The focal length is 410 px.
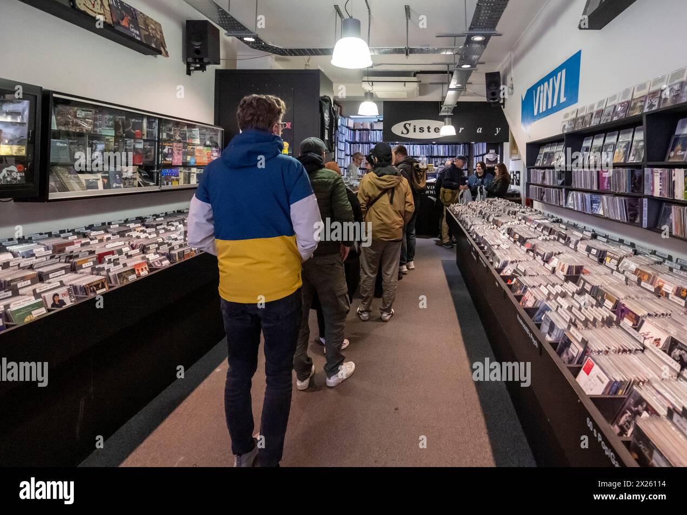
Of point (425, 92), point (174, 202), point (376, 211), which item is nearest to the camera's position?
point (376, 211)

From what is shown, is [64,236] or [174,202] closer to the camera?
[64,236]

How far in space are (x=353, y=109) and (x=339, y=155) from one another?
101 inches

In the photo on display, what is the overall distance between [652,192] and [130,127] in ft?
13.8

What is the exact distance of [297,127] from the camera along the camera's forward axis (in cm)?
612

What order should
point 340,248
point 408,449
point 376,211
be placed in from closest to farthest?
1. point 408,449
2. point 340,248
3. point 376,211

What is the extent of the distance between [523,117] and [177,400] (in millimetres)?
7269

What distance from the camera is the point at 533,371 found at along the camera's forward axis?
1.88 m

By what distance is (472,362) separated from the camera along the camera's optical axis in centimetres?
335

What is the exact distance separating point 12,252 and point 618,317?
132 inches

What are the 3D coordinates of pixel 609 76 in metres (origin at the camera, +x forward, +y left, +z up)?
(4.05, -2.60, 1.77)

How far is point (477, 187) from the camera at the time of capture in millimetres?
8842

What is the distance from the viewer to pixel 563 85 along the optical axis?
5256mm

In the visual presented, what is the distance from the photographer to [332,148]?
7.35 m

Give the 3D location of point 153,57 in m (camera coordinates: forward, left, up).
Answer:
(4.38, 2.01, 2.12)

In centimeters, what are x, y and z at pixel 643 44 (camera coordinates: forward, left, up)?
(347, -251, 178)

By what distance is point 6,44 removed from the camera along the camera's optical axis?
2754 mm

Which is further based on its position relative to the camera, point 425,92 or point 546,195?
point 425,92

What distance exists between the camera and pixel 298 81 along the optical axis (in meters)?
6.01

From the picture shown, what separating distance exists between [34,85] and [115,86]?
4.59 feet

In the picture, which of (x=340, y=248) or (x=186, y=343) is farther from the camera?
(x=186, y=343)

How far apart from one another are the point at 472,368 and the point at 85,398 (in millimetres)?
2603
